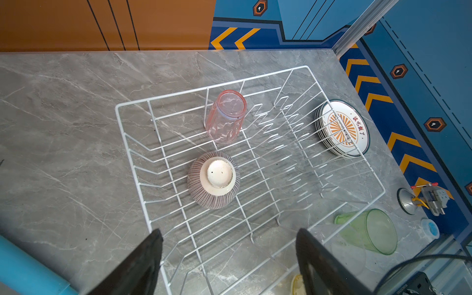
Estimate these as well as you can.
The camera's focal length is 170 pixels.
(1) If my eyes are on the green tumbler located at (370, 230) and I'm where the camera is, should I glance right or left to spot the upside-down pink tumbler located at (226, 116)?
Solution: Left
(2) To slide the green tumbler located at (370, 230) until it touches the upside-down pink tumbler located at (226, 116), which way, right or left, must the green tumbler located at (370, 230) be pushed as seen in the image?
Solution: Left
